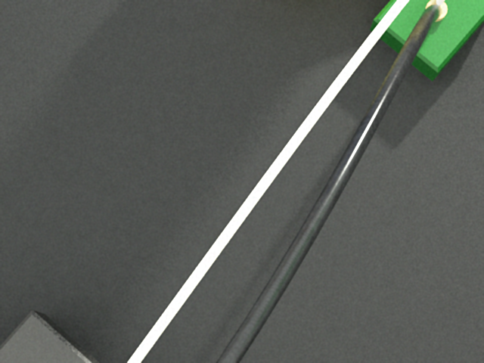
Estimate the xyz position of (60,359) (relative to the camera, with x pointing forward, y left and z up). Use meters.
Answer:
(0.678, 0.103, -0.101)

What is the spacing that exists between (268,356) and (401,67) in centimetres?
20.0

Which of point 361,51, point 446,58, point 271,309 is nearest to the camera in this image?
point 271,309

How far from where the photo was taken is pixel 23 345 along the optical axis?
680mm

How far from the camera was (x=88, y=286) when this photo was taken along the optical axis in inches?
28.83

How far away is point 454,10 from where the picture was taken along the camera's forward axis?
73.4 cm

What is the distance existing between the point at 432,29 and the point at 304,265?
0.165m

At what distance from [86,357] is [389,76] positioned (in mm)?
235

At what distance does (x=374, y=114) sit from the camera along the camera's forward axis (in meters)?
0.610

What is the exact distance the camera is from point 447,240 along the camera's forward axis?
736mm

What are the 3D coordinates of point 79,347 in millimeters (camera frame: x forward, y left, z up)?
(709, 96, -99)

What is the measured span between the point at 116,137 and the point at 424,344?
0.751 feet

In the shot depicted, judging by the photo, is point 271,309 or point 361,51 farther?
point 361,51

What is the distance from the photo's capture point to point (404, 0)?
63.0 centimetres

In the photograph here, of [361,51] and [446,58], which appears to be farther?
[446,58]

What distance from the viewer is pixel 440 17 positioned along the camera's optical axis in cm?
72.8

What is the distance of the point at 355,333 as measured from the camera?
2.385 ft

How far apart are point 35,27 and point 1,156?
0.085 meters

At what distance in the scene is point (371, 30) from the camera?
0.755 metres

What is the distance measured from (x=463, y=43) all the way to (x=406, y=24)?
0.037 meters

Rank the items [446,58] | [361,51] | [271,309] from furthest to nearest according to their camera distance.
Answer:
[446,58], [361,51], [271,309]

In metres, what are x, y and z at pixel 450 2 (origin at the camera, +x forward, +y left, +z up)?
(0.735, -0.128, 0.110)
